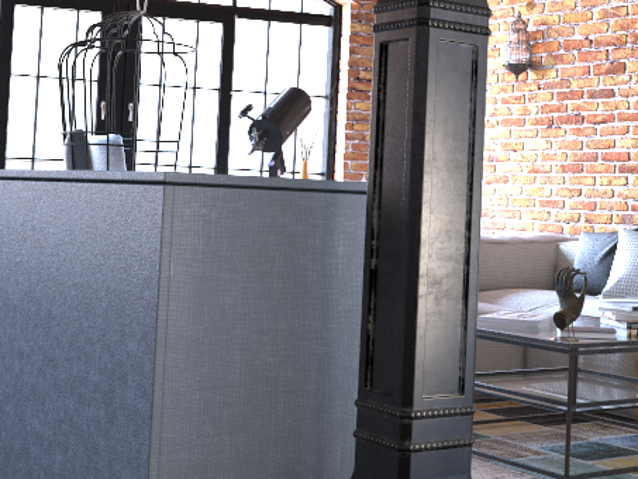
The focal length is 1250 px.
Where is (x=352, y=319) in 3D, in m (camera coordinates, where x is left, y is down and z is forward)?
(-0.06, 0.15, 2.36)

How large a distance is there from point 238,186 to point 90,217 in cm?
34

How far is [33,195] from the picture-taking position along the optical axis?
105 inches

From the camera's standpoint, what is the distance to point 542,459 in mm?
3979

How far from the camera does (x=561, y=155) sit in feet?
22.3

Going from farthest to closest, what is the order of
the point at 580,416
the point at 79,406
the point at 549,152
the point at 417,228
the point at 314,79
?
the point at 314,79 > the point at 549,152 > the point at 580,416 > the point at 79,406 > the point at 417,228

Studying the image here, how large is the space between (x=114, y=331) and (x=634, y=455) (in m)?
2.32

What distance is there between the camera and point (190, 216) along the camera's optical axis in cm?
217

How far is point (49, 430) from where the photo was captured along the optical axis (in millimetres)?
2539

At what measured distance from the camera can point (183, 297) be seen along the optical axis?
217 cm

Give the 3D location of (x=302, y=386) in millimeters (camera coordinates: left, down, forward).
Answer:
(28, 265, 2305)

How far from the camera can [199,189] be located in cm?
217

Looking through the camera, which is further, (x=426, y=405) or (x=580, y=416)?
(x=580, y=416)

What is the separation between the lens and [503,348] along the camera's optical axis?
5.23m

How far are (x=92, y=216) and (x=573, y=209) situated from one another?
4.68m

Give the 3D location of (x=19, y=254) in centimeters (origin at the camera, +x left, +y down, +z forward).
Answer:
(63, 3, 273)

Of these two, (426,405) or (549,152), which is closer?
(426,405)

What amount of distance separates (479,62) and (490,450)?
2.29 metres

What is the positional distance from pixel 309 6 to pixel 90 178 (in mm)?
44078

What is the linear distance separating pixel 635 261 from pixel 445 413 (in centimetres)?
371

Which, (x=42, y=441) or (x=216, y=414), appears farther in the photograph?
(x=42, y=441)

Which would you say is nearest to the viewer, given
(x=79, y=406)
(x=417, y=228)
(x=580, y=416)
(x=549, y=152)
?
(x=417, y=228)

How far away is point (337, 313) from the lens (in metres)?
2.34
